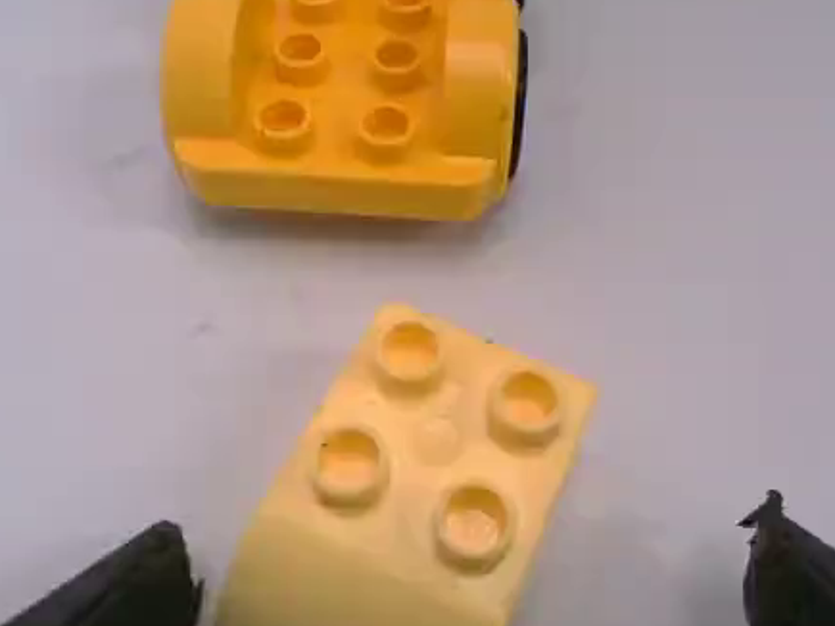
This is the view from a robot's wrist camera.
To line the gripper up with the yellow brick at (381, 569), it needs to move 1.0 centimetres left.
